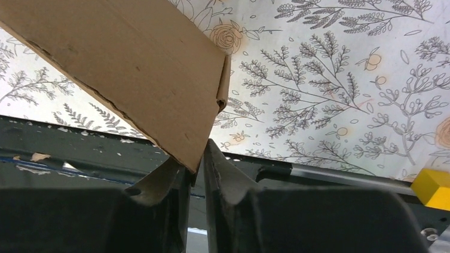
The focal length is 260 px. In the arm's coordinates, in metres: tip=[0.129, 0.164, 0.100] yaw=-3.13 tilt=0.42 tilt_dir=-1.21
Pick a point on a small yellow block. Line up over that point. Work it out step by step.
Small yellow block: pixel (431, 184)
Spot straight below the gripper: (214, 83)
Gap right in the picture ≈ 0.203 m
Gap up in the picture ≈ -0.082 m
Picture right, in the arm's axes = (cos(yaw), sin(yaw)) = (cos(-3.13), sin(-3.13)) = (-1.000, -0.012)
Picture up, in the arm's axes = (-sin(yaw), cos(yaw)) = (0.012, -1.000)
Move = gap right · picture right + gap up · picture up = 0.203 · (-1.000, -0.012) + (-0.082) · (0.012, -1.000) = (-0.204, 0.080) m
Goal = tip + move = (0.129, 0.164) + (-0.204, 0.080) = (-0.075, 0.244) m
Distance to move = √((-0.204)² + 0.080²) = 0.219 m
Already lined up (within 0.02 m)? 0.219 ≥ 0.02, so no
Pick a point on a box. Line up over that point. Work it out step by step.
Box: pixel (86, 14)
Spot straight below the gripper: (214, 83)
Gap right in the picture ≈ -0.046 m
Gap up in the picture ≈ 0.073 m
Picture right, in the arm's axes = (cos(yaw), sin(yaw)) = (cos(-3.13), sin(-3.13)) = (-1.000, -0.012)
Picture up, in the arm's axes = (-sin(yaw), cos(yaw)) = (0.012, -1.000)
Move = gap right · picture right + gap up · picture up = -0.046 · (-1.000, -0.012) + 0.073 · (0.012, -1.000) = (0.047, -0.072) m
Goal = tip + move = (0.129, 0.164) + (0.047, -0.072) = (0.176, 0.092) m
Distance to move = √(0.047² + (-0.072)²) = 0.086 m
Already lined up (within 0.02 m)? 0.086 ≥ 0.02, so no
